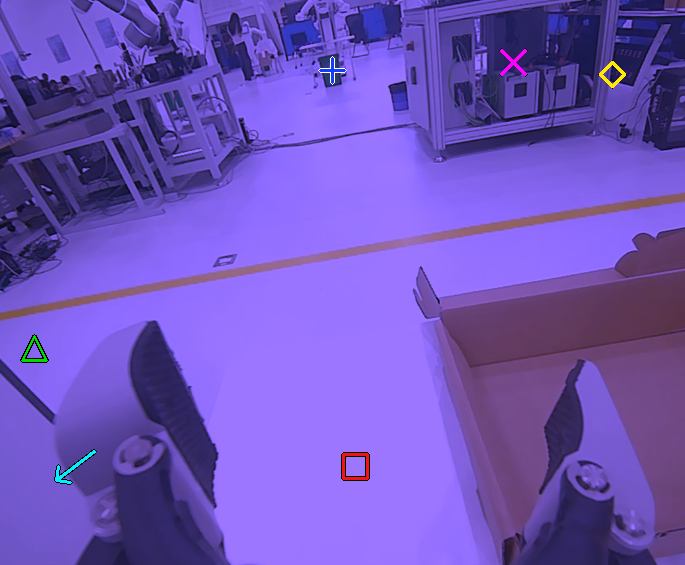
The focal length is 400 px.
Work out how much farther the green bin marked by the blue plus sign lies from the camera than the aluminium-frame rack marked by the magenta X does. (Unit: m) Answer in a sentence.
I'd say 3.05 m.
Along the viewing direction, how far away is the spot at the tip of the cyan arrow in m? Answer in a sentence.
I'd say 0.51 m.
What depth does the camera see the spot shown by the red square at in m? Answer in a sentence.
It's about 0.33 m away.
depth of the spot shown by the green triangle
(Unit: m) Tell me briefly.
About 2.02 m from the camera.
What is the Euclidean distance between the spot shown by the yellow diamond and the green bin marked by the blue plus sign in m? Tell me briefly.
Around 4.10 m, point to point.
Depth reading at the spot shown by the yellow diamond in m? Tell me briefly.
Maybe 2.87 m.
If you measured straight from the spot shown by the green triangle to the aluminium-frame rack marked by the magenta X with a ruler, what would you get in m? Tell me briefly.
3.56 m
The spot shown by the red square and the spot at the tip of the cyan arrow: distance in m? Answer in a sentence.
That's roughly 0.45 m.
